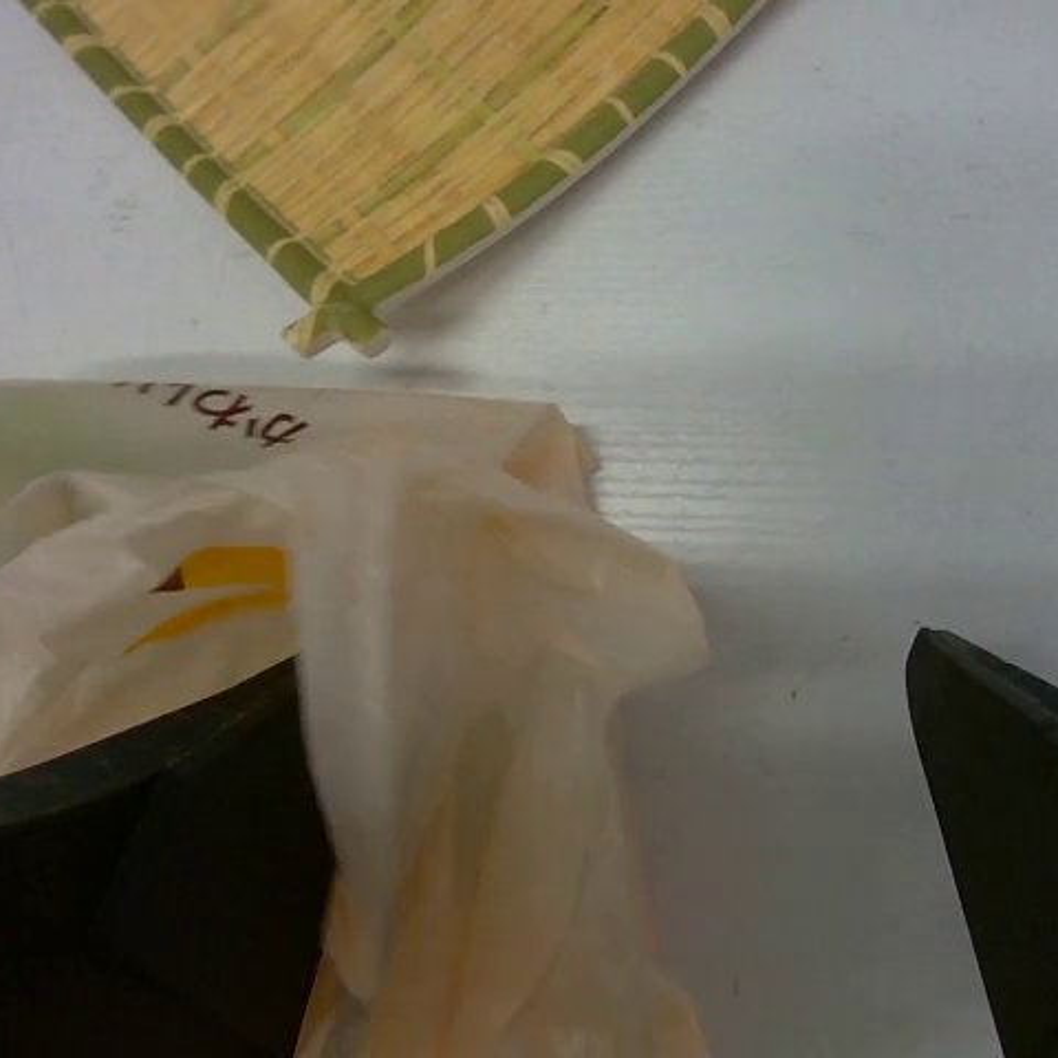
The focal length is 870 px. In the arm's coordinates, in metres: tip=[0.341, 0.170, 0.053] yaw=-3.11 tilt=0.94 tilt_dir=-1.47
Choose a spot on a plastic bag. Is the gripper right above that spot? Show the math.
Plastic bag: at (150, 549)
Going straight down, the gripper lands at: (652, 643)
Error right in the image ≈ -0.071 m
Error up in the image ≈ 0.016 m
Image right, in the arm's axes = (cos(yaw), sin(yaw)) = (cos(-3.11), sin(-3.11)) = (-1.000, -0.032)
Image up, in the arm's axes = (-sin(yaw), cos(yaw)) = (0.032, -1.000)
Move = error right · image right + error up · image up = -0.071 · (-1.000, -0.032) + 0.016 · (0.032, -1.000) = (0.072, -0.014) m
New position = tip + move = (0.341, 0.170) + (0.072, -0.014) = (0.413, 0.156) m
Distance to move = √(0.072² + (-0.014)²) = 0.073 m
Lined up (within 0.02 m)? 0.073 ≥ 0.02, so no
